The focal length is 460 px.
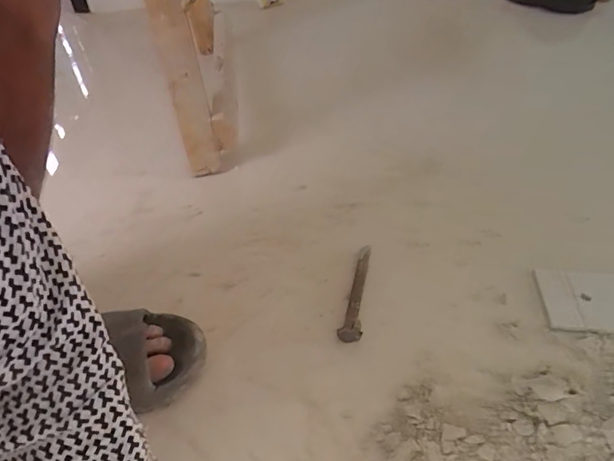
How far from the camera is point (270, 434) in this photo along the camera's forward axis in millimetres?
486

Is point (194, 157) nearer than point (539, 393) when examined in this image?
No

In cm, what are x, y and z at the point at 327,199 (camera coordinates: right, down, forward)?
(3.6, -5.4, 80.7)

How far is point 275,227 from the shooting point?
2.497 feet

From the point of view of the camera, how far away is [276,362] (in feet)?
1.814

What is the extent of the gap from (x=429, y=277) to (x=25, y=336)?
52.2cm

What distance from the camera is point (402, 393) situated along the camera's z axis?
507mm

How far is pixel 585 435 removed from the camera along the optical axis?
1.489 feet

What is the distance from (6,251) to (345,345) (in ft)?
1.331

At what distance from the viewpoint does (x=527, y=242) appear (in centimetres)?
71.1

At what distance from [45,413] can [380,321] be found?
414mm

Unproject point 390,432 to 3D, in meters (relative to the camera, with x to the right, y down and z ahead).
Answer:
(0.086, 0.209, 0.475)

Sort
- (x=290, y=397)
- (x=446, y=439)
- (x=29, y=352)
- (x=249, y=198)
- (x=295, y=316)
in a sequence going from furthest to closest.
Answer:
(x=249, y=198) → (x=295, y=316) → (x=290, y=397) → (x=446, y=439) → (x=29, y=352)

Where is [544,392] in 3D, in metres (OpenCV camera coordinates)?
(0.252, 0.172, 0.489)

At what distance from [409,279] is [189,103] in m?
0.471

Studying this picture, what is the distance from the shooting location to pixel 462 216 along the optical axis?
76.0 cm

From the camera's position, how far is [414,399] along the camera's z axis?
0.504 m

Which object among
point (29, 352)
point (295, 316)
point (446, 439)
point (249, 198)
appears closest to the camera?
point (29, 352)

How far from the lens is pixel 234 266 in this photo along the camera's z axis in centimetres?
68.5

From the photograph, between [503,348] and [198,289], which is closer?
[503,348]

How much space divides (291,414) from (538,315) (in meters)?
0.336

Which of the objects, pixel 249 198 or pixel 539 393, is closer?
pixel 539 393

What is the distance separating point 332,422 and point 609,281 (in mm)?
424
